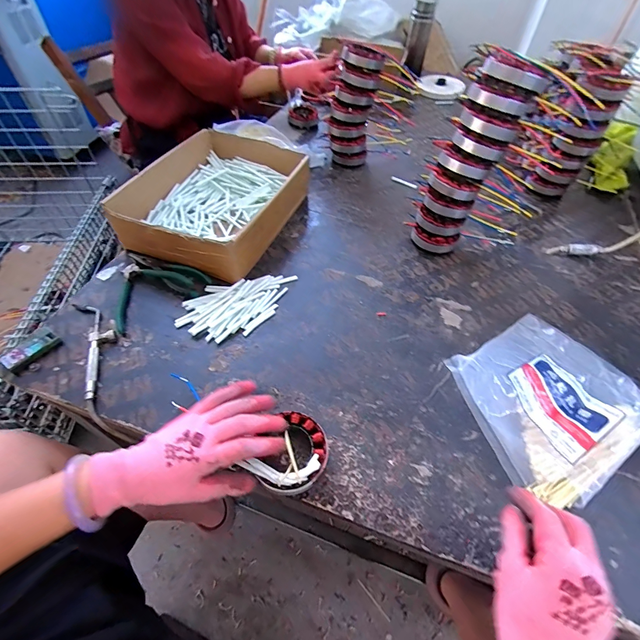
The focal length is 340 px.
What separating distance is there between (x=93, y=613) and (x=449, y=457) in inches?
17.32

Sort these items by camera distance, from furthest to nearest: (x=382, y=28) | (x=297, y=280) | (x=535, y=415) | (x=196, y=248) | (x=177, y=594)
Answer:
(x=382, y=28) → (x=177, y=594) → (x=297, y=280) → (x=196, y=248) → (x=535, y=415)

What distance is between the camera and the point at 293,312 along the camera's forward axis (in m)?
0.54

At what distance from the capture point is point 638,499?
0.38m

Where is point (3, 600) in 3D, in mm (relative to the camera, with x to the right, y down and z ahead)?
(-305, 271, 327)

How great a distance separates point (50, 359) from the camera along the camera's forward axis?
0.48 meters

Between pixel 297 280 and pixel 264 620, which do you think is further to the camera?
pixel 264 620

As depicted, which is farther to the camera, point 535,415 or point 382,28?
point 382,28

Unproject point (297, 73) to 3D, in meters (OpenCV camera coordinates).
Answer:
(-0.053, -0.565, 0.779)

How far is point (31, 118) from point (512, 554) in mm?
1530

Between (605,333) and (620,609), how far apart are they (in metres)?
0.37

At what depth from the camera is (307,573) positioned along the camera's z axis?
787 mm

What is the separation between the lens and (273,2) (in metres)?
1.47

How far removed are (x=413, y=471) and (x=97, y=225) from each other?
116.4 cm

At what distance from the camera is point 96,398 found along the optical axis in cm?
43.2

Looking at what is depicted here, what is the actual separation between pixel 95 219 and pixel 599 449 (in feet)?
4.30

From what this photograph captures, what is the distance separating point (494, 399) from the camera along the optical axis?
402 millimetres

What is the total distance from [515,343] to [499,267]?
20.1 centimetres

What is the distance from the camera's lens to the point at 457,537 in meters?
0.36

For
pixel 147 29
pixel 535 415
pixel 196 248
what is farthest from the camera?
pixel 147 29

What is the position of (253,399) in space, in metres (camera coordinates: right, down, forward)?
(-0.071, 0.084, 0.360)

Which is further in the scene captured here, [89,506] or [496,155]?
[496,155]

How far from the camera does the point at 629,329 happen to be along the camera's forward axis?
540mm
